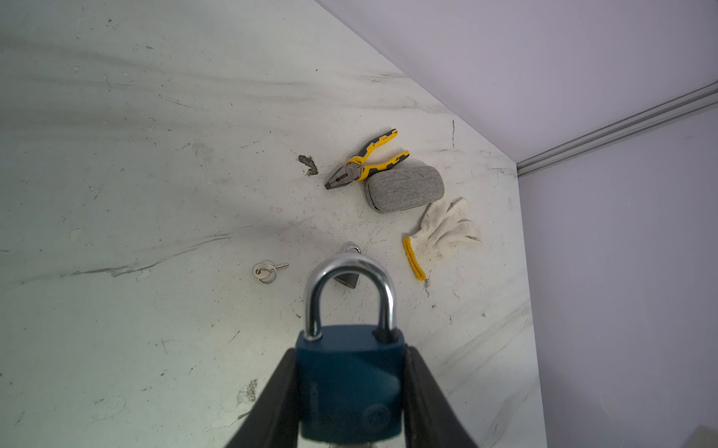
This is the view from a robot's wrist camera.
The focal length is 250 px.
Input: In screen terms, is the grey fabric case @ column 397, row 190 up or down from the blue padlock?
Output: Up
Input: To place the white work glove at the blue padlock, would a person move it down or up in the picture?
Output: Down
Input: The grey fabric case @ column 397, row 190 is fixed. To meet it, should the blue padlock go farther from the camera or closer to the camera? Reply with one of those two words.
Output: Farther
